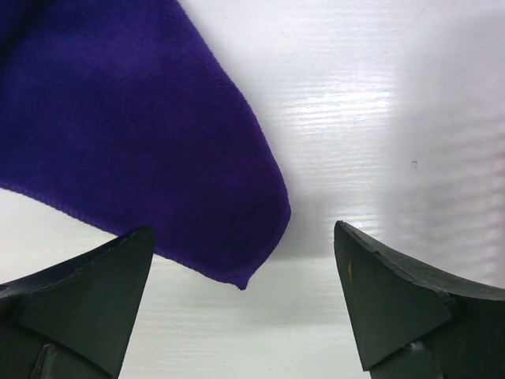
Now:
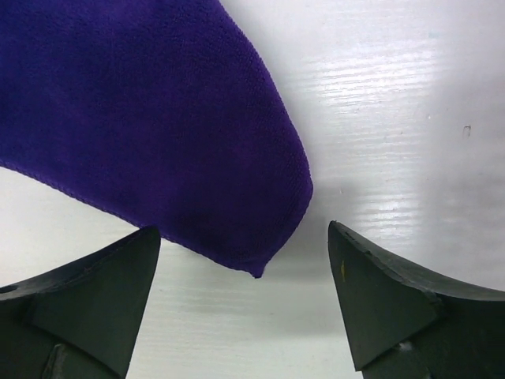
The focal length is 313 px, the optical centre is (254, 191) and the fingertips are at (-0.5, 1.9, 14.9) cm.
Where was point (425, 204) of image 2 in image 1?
[384, 224]
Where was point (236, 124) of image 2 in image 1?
[225, 157]
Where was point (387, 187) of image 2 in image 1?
[352, 209]
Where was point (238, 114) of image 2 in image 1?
[227, 149]
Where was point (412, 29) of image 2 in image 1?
[369, 84]
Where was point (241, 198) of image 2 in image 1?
[229, 220]
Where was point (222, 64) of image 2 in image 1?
[217, 109]
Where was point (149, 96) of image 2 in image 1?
[153, 132]
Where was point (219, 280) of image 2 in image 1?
[209, 292]
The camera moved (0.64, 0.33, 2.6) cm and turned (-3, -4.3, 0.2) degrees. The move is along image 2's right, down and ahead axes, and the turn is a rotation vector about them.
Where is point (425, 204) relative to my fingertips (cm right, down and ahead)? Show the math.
In image 1: (384, 224)
Lens distortion: small
Without the rotation = (384, 224) rotated by (3, 4.3, -0.2) degrees = (412, 208)
Parallax in x = 412 - 425 = -13 px
Pixels from centre = 412 - 254 = 158 px
Depth = (focal length × move right - pixels from centre × move ahead) / parallax = (313 × 0.64 - 158 × 2.6) / (-13) = (200.32 - 410.8) / (-13) = -210.48 / (-13) = 16.2 cm
Right of the camera ≈ 9.0 cm
Down from the camera ≈ 0.7 cm
From the fingertips = (right, down, depth) - fingertips = (9.0, 0.7, 16.2) - (-0.5, 1.9, 14.9) = (9.5, -1.2, 1.3) cm
Would closing now pinch that exact spot? no
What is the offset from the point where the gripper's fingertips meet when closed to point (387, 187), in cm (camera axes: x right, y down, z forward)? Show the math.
In image 1: (352, 209)
Lens distortion: small
Without the rotation = (352, 209) rotated by (3, 4.3, -0.2) degrees = (378, 192)
Parallax in x = 378 - 387 = -9 px, too small to triangulate
Estimated depth ≈ 15.3 cm
Right of the camera = (x - centre x) × depth / focal length = (387 - 254) × 15.3 / 313 = 6.5 cm
Down from the camera = (y - centre y) × depth / focal length = (187 - 191) × 15.3 / 313 = -0.2 cm
From the fingertips = (right, down, depth) - fingertips = (6.5, -0.2, 15.3) - (-0.5, 1.9, 14.9) = (7.0, -2.1, 0.4) cm
Would closing now pinch that exact spot? no
